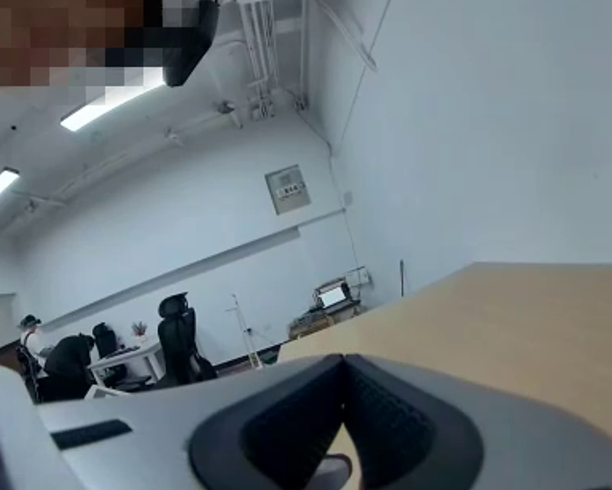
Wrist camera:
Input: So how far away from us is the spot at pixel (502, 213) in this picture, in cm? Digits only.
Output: 75.8
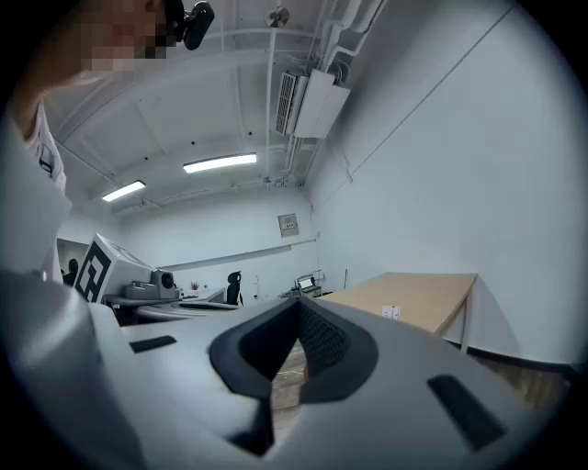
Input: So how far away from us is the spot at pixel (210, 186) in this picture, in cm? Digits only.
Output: 283.8
